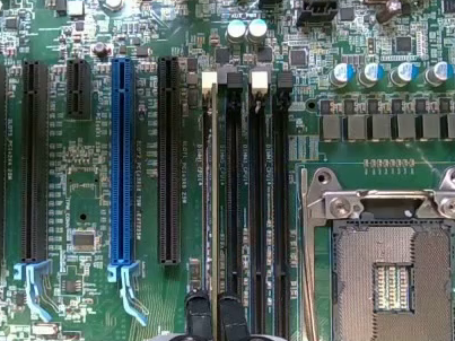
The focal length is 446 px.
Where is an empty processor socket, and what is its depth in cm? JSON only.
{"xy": [397, 280], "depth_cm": 18.8}
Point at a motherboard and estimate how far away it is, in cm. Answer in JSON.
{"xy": [85, 27], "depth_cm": 20.6}
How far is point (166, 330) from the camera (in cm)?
19.6
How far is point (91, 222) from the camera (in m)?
0.20
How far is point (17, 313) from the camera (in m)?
0.20
